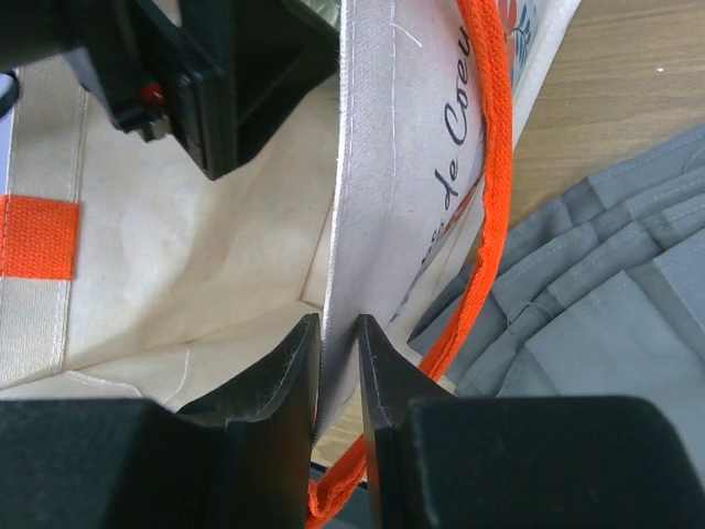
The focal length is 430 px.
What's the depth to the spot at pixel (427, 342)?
0.335m
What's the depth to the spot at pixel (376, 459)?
0.049m
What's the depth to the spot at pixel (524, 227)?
0.313m
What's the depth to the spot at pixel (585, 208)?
0.280m
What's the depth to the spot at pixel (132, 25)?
0.130m
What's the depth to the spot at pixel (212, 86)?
0.118m
